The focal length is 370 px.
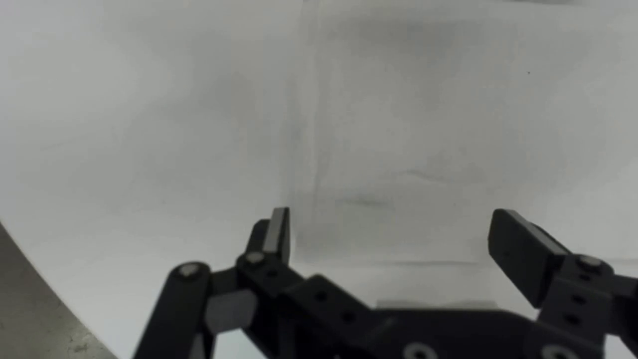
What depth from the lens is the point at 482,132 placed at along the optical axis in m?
0.21

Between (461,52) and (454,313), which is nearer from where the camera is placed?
(454,313)

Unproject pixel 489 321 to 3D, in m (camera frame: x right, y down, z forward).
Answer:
(0.043, 0.036, 0.093)

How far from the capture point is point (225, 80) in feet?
0.61

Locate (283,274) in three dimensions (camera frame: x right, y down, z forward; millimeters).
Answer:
(-11, 27, 107)

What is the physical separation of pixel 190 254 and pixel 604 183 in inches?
9.66

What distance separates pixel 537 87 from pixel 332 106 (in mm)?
112

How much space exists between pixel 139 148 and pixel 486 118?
7.40 inches

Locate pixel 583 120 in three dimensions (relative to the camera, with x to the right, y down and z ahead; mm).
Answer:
(147, -34, 205)

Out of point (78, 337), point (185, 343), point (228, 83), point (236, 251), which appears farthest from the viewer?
point (78, 337)

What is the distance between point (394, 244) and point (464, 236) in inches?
1.76

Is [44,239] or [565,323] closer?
[565,323]

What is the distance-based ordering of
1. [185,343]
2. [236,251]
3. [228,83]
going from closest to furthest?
[185,343]
[228,83]
[236,251]

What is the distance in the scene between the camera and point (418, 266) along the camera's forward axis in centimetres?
23.1

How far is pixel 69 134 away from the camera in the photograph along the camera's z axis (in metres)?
0.18

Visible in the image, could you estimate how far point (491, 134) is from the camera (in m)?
0.21

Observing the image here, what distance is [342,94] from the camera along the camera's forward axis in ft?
0.64

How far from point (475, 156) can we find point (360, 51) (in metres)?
0.09

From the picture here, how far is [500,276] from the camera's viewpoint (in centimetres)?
23.9

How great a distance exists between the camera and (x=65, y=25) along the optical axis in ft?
0.56

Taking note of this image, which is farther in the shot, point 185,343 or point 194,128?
point 194,128

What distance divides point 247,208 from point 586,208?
202 millimetres

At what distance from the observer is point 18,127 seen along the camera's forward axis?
0.18 metres
